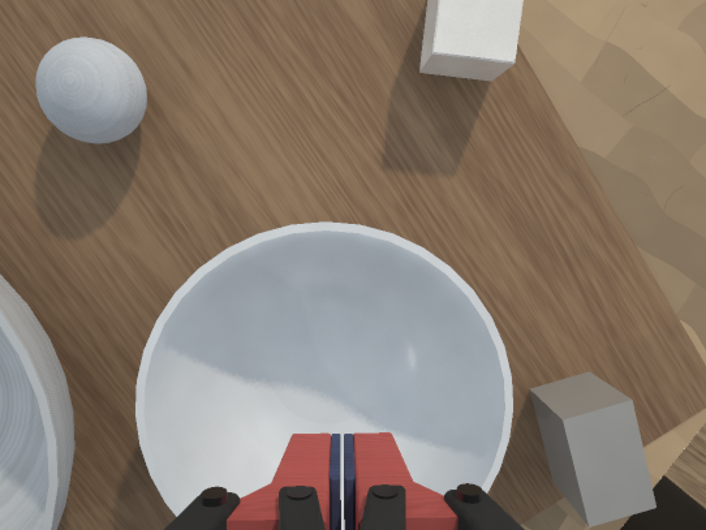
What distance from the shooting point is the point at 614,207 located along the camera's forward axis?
256 millimetres

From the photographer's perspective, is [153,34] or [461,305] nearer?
[461,305]

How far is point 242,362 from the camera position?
0.248 metres

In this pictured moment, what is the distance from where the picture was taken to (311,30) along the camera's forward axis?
0.784ft

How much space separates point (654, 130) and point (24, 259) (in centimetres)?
28.9

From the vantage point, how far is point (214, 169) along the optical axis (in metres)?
0.244

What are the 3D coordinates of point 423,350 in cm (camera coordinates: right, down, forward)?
(3.2, 3.8, 24.5)

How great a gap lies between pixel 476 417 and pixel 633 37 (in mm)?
181

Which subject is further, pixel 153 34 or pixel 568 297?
pixel 568 297

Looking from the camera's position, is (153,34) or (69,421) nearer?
(69,421)

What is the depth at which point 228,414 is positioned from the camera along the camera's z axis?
242mm

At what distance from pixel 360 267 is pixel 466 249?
0.053m

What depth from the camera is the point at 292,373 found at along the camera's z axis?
252mm

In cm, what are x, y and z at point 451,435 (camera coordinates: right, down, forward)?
(4.2, 7.3, 23.3)

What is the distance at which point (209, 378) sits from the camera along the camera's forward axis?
23.6 centimetres

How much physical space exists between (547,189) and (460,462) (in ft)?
0.414

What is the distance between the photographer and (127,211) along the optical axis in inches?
9.63
